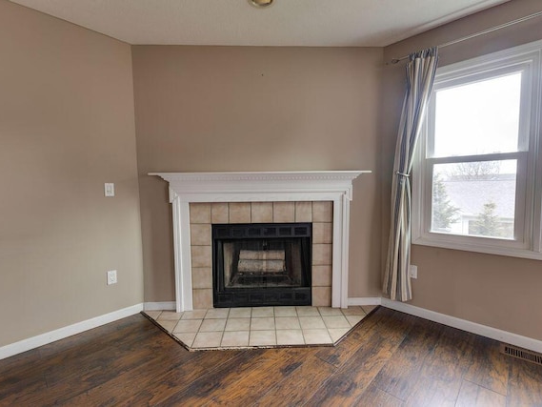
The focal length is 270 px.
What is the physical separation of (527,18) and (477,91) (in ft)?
1.58

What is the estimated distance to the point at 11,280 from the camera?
1.89 metres

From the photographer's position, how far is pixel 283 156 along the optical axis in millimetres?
2526

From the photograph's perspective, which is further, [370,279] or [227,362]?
[370,279]

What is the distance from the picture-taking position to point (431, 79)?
85.0 inches

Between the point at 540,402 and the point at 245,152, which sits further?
the point at 245,152

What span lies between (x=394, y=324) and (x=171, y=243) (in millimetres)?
2113

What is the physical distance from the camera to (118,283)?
242cm

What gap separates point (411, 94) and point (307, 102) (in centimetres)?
88

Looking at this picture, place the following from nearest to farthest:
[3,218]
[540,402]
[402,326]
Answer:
[540,402], [3,218], [402,326]

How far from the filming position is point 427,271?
235 cm

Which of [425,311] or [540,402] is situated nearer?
[540,402]

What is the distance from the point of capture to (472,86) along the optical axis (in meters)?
2.10

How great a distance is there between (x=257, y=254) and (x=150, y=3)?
2.20 m

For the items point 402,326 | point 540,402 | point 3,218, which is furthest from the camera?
point 402,326

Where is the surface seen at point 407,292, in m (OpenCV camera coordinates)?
(1.21, 0.78, 2.38)

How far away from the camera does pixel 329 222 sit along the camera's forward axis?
101 inches

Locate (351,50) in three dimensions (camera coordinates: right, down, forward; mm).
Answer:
(733, -1407, 2456)

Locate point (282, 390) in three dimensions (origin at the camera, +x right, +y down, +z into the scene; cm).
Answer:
(7, 109, 156)

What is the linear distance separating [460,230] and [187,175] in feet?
7.71

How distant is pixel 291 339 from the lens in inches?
80.4

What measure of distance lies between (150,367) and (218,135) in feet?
6.17

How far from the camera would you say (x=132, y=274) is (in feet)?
8.19
